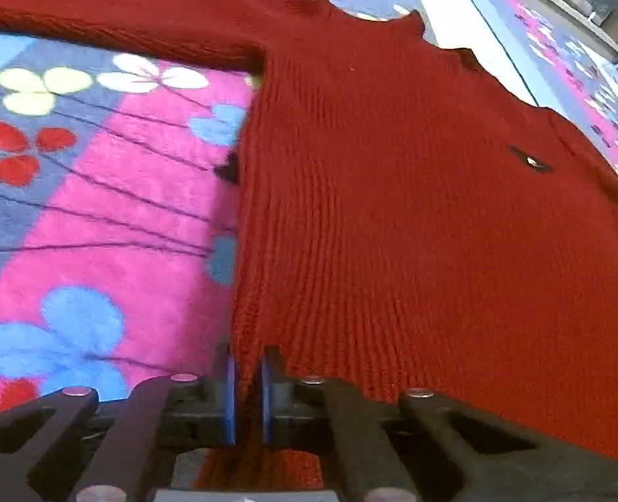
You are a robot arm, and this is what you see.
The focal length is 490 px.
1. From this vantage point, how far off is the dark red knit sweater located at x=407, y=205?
The dark red knit sweater located at x=407, y=205 sits 35.5 centimetres from the camera.
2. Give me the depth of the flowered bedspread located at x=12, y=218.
The estimated depth of the flowered bedspread located at x=12, y=218 from the camera is 22.2 centimetres.
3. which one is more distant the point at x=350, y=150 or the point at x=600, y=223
In terms of distance to the camera, between the point at x=350, y=150 and the point at x=600, y=223 the larger belongs to the point at x=600, y=223.
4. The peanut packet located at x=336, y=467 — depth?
This image doesn't seem to have a peanut packet in it.
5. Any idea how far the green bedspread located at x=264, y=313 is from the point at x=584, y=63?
I don't see the green bedspread anywhere in the frame.
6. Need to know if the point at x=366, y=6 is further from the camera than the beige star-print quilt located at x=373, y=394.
There isn't a beige star-print quilt in this view.
